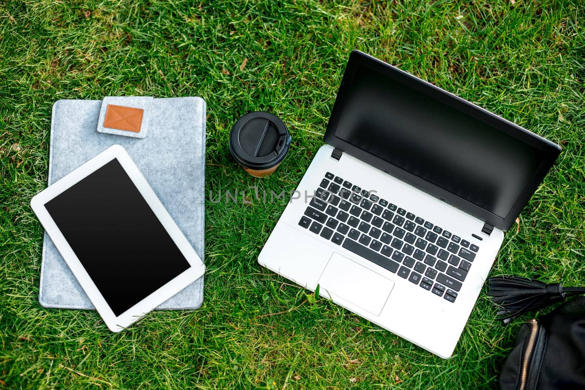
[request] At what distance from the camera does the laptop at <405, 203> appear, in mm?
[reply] Approx. 936 mm
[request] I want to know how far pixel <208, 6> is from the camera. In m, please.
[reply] Approx. 1.059 m
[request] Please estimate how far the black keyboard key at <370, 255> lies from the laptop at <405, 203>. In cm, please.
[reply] Approx. 10.1 cm
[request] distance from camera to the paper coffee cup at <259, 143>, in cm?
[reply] Approx. 90.5 cm
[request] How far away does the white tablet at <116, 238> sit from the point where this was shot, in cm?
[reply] Approx. 95.3 cm
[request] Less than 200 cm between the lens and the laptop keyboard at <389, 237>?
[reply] Yep
